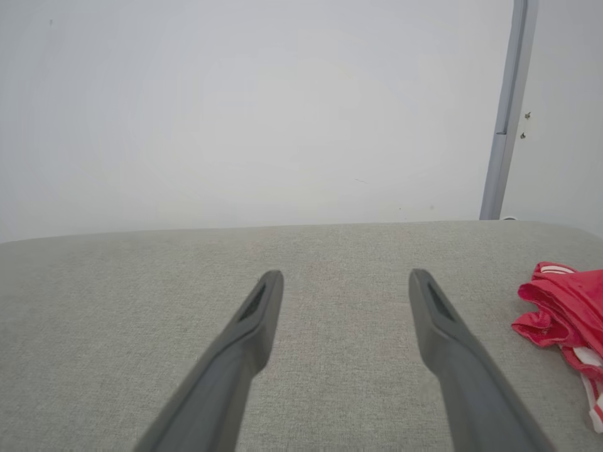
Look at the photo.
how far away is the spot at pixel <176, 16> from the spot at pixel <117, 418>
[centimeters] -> 57.1
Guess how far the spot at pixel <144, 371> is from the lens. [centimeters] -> 27.9
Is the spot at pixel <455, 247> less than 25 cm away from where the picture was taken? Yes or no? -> no
